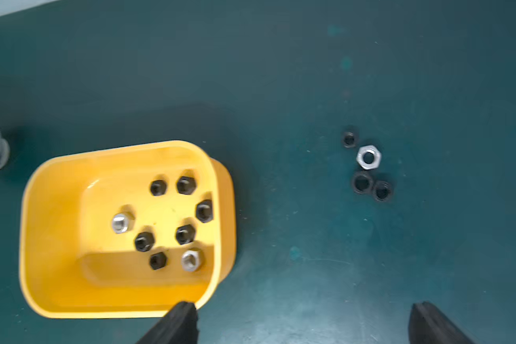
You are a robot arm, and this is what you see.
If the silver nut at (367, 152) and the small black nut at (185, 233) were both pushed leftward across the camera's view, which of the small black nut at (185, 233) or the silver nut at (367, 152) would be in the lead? the small black nut
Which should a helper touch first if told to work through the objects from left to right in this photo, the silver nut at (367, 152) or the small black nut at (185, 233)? the small black nut
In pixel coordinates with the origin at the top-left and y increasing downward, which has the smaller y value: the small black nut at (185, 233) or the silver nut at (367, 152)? the silver nut
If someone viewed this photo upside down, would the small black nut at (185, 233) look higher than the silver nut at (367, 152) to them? yes
